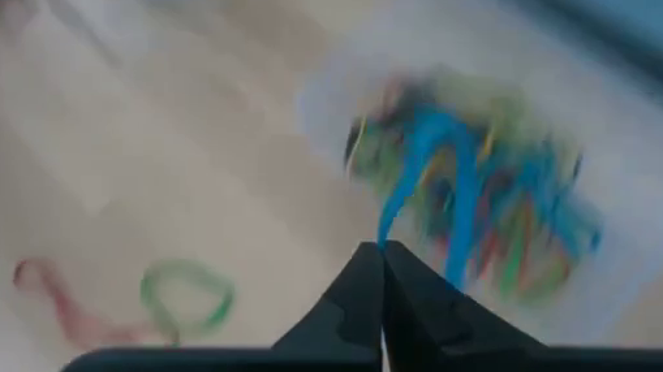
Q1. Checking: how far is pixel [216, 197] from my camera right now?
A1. Roughly 318 millimetres.

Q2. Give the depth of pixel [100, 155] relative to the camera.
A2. Roughly 338 millimetres.

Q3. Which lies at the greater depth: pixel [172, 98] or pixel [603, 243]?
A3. Pixel [172, 98].

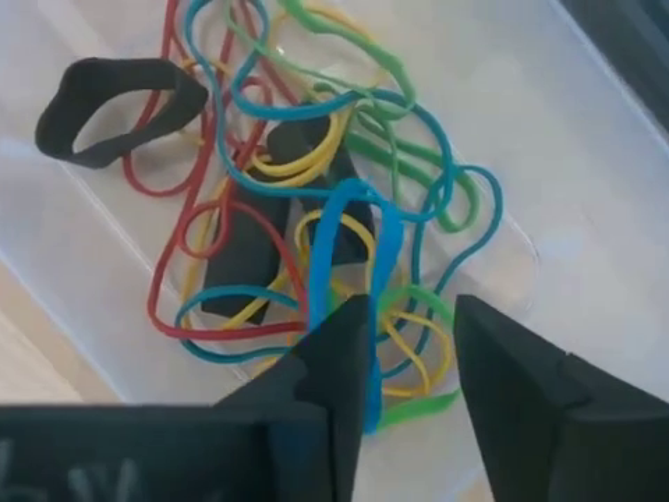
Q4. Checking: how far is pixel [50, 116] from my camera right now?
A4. Roughly 156 millimetres.

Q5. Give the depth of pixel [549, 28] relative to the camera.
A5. Roughly 174 millimetres.

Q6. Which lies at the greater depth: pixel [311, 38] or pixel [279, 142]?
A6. Pixel [311, 38].

